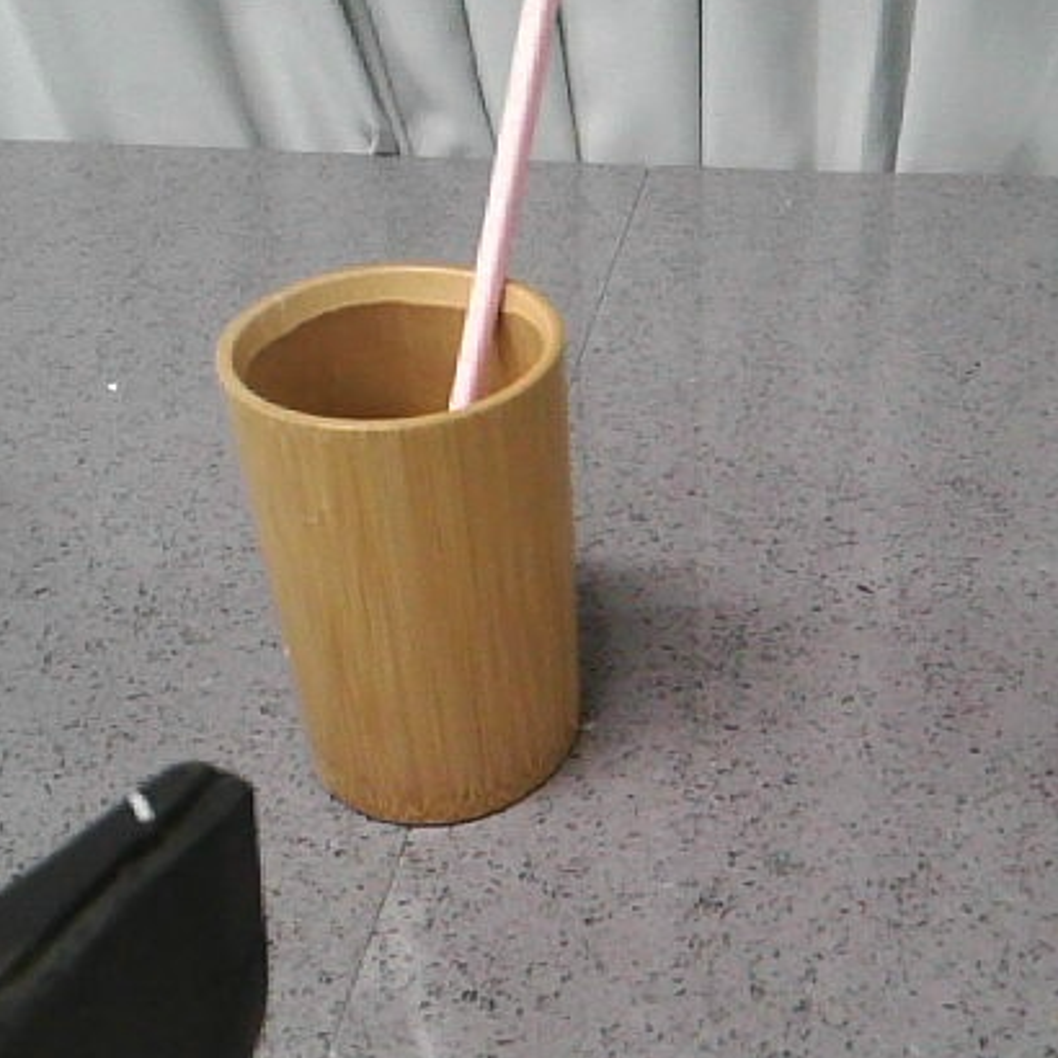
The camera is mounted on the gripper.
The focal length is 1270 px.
distance camera to the tan bamboo cylinder located at [414, 525]	287 mm
the tan bamboo cylinder located at [414, 525] tip-to-tip length	149 mm
the tan bamboo cylinder located at [414, 525]_width	75 mm
